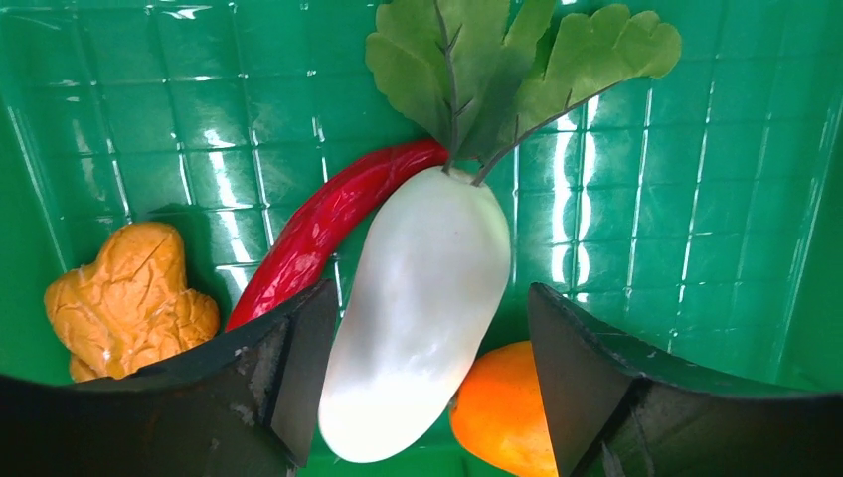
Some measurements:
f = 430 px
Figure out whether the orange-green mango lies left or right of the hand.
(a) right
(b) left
a
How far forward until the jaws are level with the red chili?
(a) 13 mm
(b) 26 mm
b
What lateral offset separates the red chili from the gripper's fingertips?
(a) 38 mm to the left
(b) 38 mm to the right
a
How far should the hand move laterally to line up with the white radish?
3 mm to the left
